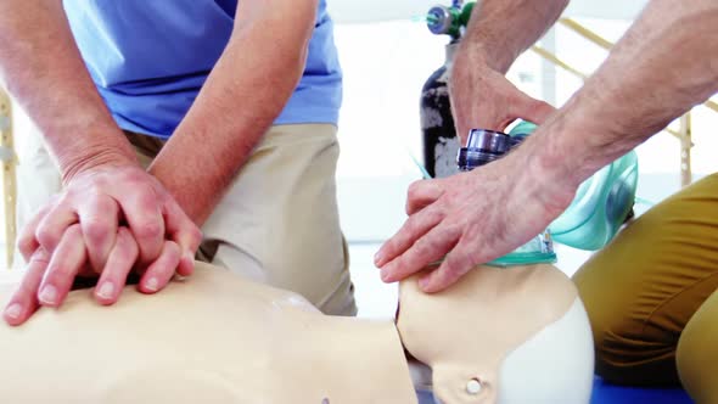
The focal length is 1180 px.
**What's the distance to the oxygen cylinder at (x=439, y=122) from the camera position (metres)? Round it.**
About 1.52 metres

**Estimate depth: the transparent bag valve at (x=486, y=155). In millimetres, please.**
About 1045 millimetres

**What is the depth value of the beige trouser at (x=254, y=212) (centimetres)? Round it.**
About 123 centimetres

